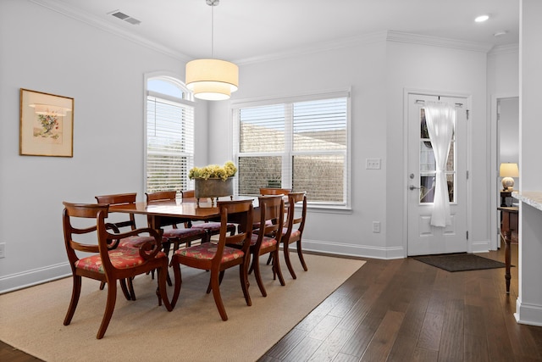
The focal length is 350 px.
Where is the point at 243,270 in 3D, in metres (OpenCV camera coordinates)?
(-0.23, 0.75, 2.88)

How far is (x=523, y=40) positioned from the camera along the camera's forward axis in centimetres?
257

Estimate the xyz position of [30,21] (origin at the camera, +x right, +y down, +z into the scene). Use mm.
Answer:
(-2358, -1564, 3402)

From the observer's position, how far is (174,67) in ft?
17.0

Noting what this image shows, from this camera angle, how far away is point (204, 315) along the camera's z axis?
2.64 metres

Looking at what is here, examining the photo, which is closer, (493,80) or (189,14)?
(189,14)

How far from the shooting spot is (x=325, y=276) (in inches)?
144

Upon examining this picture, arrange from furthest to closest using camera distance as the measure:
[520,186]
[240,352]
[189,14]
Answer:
[189,14] → [520,186] → [240,352]

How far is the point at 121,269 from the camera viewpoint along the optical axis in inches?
92.2

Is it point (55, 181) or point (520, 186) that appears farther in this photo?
point (55, 181)

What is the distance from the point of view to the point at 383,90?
4.49 meters

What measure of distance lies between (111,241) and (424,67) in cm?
435

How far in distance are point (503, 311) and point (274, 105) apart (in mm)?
3835

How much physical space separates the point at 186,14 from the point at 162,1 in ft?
1.19

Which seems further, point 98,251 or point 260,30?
point 260,30

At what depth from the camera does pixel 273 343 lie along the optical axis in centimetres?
221

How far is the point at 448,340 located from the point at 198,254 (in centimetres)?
182

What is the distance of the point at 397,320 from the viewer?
256 cm

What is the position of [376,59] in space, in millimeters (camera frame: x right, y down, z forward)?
(1381, -1587, 4539)

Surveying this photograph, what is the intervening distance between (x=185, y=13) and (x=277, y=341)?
3.54 meters

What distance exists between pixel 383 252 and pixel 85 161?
12.4 ft

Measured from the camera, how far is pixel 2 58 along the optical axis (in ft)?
10.5

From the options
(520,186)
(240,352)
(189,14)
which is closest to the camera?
(240,352)
